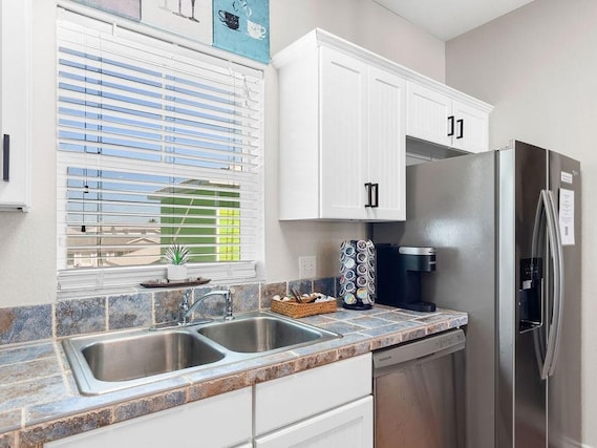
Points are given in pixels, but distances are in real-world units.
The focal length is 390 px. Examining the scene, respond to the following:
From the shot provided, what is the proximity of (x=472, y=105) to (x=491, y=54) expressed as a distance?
1.56 ft

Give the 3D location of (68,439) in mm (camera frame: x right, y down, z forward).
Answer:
(-503, 470, 836)

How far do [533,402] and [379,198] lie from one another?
1171 millimetres

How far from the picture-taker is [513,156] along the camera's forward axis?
5.68 ft

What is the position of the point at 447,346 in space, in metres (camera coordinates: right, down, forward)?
(0.65, 0.53, 1.70)

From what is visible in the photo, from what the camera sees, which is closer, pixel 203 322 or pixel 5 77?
pixel 5 77

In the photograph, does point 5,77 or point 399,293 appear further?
point 399,293

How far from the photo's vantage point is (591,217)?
2.28 m

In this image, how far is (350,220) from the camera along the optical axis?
215 cm

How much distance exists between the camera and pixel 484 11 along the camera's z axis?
2637 millimetres

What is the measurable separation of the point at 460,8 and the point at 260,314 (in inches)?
93.5

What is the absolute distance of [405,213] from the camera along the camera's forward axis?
212cm

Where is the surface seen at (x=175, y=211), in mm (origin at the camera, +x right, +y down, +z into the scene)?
(-567, -58, 1777)

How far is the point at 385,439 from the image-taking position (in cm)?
147

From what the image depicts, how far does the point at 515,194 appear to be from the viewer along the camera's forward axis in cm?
173

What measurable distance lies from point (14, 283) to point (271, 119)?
132cm

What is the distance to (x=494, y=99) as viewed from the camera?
8.96 ft

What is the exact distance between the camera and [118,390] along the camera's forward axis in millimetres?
936

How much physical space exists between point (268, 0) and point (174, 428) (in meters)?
1.94

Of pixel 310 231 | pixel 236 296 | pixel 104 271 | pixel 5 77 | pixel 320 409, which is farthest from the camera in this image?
pixel 310 231

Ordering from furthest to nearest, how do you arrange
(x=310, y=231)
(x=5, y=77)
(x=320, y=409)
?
(x=310, y=231), (x=320, y=409), (x=5, y=77)

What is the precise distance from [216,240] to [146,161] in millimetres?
505

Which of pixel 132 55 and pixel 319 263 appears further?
pixel 319 263
